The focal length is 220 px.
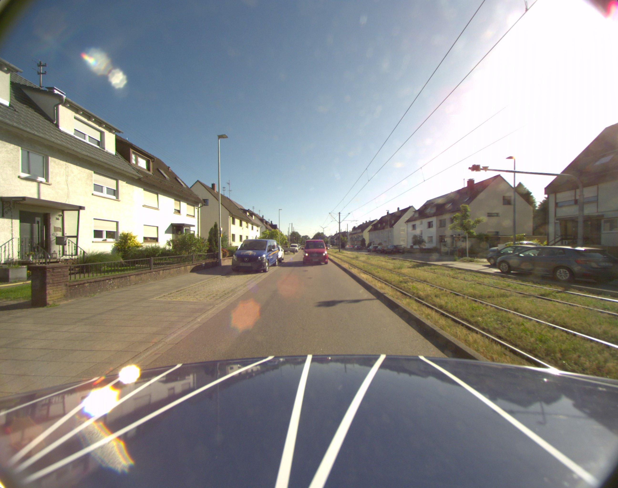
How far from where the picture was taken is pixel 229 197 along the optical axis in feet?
145

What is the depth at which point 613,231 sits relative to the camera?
54.1ft

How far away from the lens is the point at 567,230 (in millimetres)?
18910

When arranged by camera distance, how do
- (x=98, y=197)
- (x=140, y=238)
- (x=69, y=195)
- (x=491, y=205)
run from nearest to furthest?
(x=69, y=195) → (x=98, y=197) → (x=140, y=238) → (x=491, y=205)

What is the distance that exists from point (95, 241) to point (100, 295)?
8743 mm

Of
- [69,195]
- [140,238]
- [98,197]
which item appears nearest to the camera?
[69,195]

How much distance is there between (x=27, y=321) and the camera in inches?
180

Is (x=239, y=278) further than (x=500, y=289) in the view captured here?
Yes

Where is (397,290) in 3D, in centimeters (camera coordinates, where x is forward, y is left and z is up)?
(759, -305, -153)

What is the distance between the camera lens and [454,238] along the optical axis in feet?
93.1

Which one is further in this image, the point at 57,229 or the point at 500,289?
the point at 57,229

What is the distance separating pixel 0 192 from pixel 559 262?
22372 millimetres

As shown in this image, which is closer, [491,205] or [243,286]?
[243,286]

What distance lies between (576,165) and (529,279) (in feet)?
64.4

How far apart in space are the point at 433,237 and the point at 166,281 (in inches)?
1684

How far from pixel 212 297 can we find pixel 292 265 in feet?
32.7

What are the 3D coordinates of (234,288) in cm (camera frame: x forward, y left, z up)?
(832, 289, -161)

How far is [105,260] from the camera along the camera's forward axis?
35.1 feet

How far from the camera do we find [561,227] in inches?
751

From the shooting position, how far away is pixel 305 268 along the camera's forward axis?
14.9 metres

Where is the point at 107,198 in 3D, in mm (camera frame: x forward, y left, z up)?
(13029, 12186, 2862)

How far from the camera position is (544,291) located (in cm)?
766

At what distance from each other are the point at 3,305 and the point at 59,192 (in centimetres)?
777
